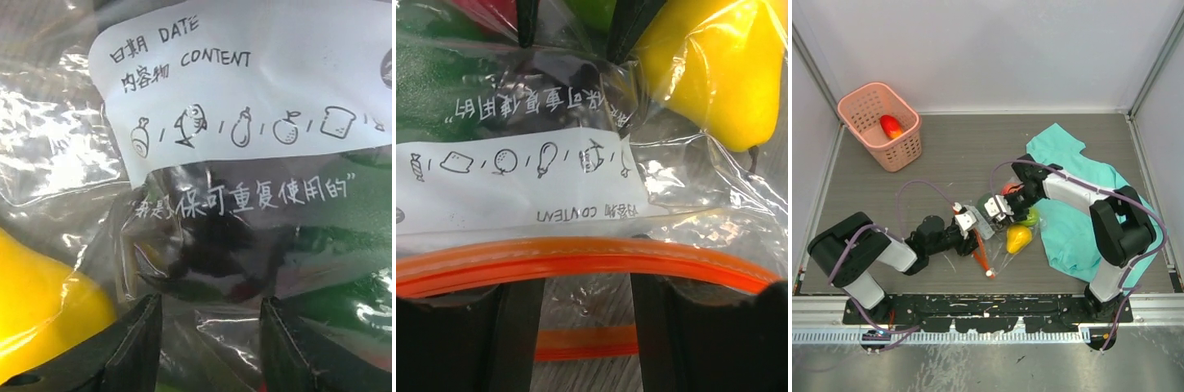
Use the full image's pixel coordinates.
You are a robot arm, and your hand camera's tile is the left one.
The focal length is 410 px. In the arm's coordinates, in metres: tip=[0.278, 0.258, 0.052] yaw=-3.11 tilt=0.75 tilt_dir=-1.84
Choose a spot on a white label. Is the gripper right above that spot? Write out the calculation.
White label: pixel (283, 85)
Where the gripper would land: (209, 304)
Error right in the picture: about 0.020 m
Error up in the picture: about 0.073 m
Picture right, in the arm's axes = (cos(yaw), sin(yaw)) = (cos(-3.11), sin(-3.11)) = (-1.000, -0.032)
Picture up, in the arm's axes = (-sin(yaw), cos(yaw)) = (0.032, -1.000)
Move = error right * picture right + error up * picture up = 0.020 * (-1.000, -0.032) + 0.073 * (0.032, -1.000) = (-0.018, -0.074) m
Target = tip + move = (0.278, 0.258) + (-0.018, -0.074) = (0.260, 0.184) m
Distance to move = sqrt((-0.018)^2 + (-0.074)^2) = 0.076 m
Lined up (within 0.02 m)? 0.076 >= 0.02, so no
